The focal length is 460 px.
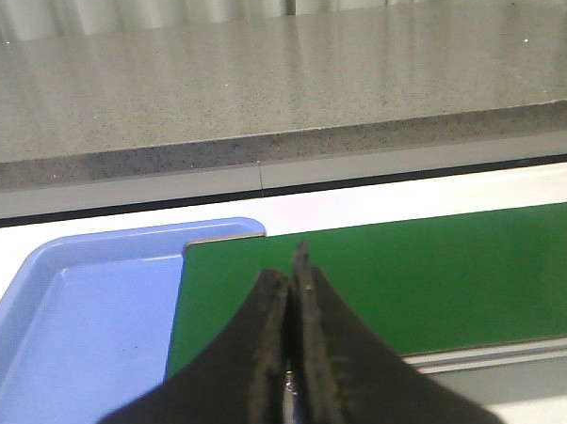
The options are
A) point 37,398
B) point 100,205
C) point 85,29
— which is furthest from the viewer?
point 85,29

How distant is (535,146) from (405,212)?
20.5 cm

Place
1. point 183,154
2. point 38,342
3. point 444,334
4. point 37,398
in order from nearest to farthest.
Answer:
point 444,334, point 37,398, point 38,342, point 183,154

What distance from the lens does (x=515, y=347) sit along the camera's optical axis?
325 mm

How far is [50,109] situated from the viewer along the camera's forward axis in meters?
0.673

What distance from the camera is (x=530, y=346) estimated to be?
326 millimetres

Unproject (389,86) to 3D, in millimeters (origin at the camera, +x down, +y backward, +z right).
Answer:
(-176, -647, 149)

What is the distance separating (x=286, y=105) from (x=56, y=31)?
0.685m

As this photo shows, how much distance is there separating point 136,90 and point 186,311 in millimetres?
459

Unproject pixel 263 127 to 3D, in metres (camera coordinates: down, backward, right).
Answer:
(-0.106, -0.575, -0.025)

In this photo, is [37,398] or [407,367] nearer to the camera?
[407,367]

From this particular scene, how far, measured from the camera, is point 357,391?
6.2 cm

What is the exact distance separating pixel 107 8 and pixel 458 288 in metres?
0.953

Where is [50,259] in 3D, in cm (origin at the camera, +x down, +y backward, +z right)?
(5.2, -51.2, -25.2)

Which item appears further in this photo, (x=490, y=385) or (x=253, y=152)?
(x=253, y=152)

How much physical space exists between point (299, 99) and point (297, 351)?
22.25 inches

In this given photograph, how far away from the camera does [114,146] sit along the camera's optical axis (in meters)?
0.561

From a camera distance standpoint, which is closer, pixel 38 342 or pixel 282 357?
pixel 282 357

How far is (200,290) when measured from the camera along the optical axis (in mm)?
387

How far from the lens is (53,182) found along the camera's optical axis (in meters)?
0.575

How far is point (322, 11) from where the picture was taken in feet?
3.322

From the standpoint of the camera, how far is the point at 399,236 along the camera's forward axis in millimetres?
422

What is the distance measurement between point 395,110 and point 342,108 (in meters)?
0.067
